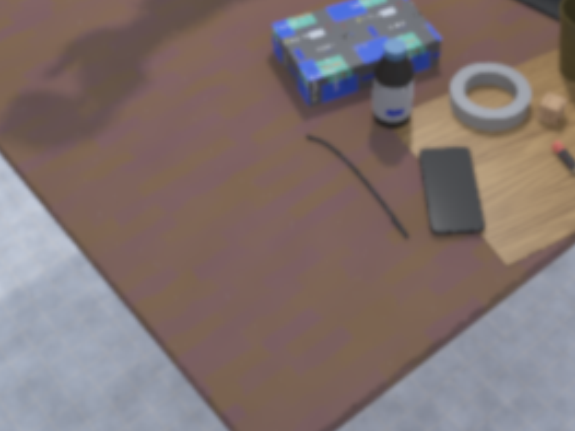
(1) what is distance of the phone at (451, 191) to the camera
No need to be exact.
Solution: 137 cm
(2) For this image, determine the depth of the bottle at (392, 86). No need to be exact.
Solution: 139 cm
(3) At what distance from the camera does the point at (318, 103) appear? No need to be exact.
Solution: 149 cm
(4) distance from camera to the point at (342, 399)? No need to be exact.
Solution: 120 cm
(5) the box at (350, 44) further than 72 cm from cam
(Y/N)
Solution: Y
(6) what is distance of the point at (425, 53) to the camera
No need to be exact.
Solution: 150 cm
